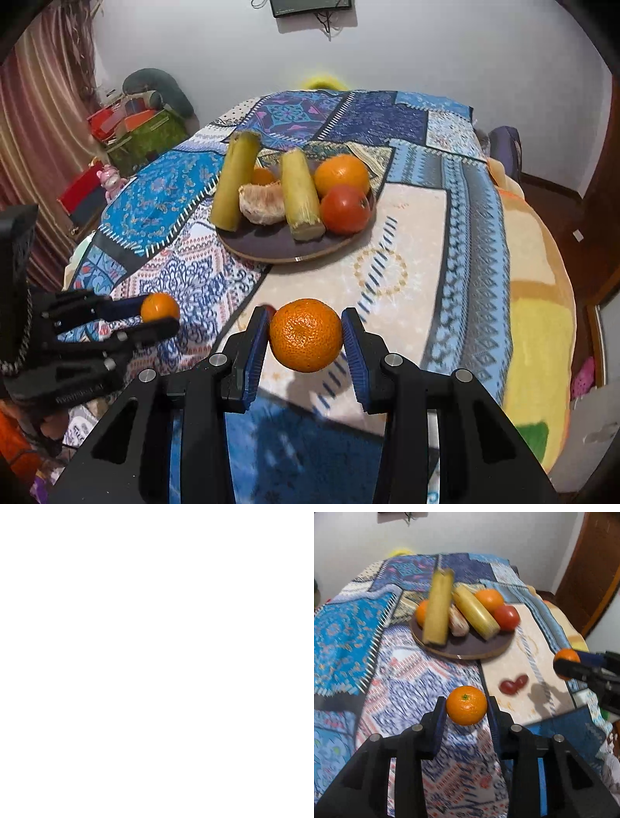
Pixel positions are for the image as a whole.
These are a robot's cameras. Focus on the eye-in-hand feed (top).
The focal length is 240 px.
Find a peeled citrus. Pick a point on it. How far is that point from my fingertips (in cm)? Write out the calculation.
Where the fingertips would meet: at (305, 323), depth ~ 12.9 cm
Peeled citrus: at (261, 206), depth ~ 24.8 cm
Forward = object depth - fingertip depth = 24.8 - 12.9 = 11.9 cm
Right of the fingertips ~ -4.5 cm
Down from the fingertips ~ -9.0 cm
Distance = sqrt(forward**2 + right**2 + down**2) = sqrt(11.9**2 + (-4.5)**2 + (-9.0)**2) = 15.6 cm
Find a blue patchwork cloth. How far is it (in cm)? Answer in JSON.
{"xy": [163, 202], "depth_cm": 33.9}
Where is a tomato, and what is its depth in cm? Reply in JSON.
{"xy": [345, 209], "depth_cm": 21.2}
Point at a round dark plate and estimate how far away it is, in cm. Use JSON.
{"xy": [267, 244], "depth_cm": 25.5}
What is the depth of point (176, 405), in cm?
6.2
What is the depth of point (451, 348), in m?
0.162
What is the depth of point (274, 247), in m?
0.253
